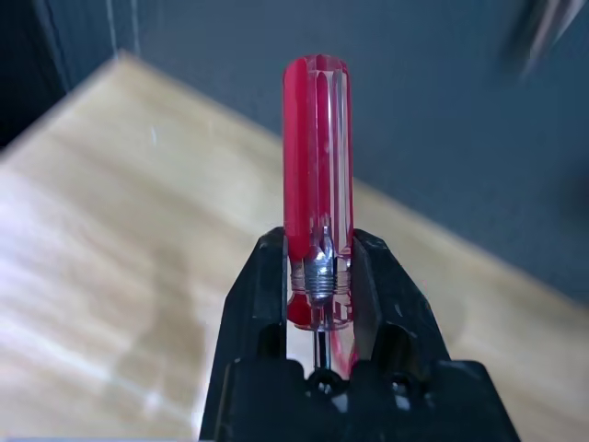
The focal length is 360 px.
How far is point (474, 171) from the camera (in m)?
0.294
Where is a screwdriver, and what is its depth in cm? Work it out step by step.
Position in the image: (317, 193)
Opposite edges: (283, 215), (352, 215)
Size in the image = 352 - 283 = 69 px
Physical size: about 2.3 cm
Depth = focal length * physical size / size in the image = 360 * 2.3 / 69 = 12.0 cm
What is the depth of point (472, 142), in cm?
27.2
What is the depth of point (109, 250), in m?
0.257
